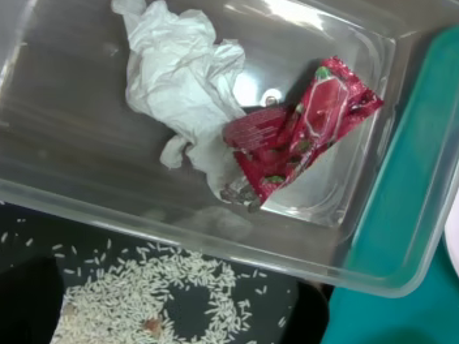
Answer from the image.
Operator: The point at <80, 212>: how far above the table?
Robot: Roughly 102 mm
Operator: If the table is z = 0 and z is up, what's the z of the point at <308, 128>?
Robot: Roughly 37 mm
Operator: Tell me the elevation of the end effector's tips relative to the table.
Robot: Roughly 231 mm
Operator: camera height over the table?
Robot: Roughly 324 mm
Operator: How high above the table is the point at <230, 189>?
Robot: Roughly 24 mm
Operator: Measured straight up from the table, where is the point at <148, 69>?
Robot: Roughly 52 mm
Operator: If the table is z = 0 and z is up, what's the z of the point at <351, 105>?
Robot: Roughly 21 mm
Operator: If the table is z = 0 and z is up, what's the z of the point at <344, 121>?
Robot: Roughly 25 mm
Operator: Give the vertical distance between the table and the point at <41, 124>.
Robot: Roughly 0 mm
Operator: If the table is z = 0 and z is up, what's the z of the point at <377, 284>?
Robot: Roughly 101 mm
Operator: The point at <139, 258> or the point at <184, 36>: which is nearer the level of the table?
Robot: The point at <139, 258>
